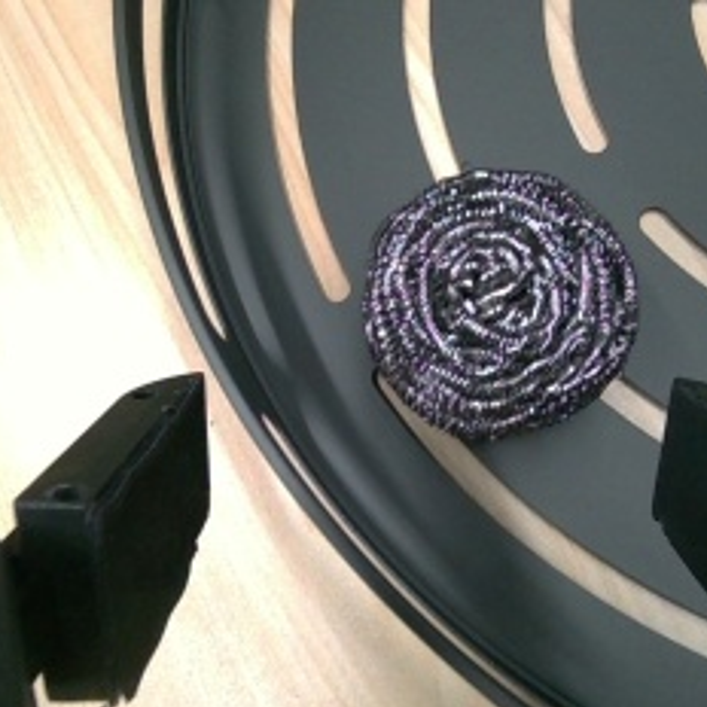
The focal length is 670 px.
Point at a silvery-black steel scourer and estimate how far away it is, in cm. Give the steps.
Location: (501, 297)
Endpoints: (364, 304), (635, 304)
Apparent size = 635 − 364 = 271 px
Actual size ≈ 5.6 cm
Distance = focal length × actual size ÷ apparent size = 670 × 5.6 ÷ 271 = 13.8 cm
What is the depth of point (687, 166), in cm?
17.6
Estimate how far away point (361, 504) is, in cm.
16.7
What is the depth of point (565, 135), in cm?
18.1
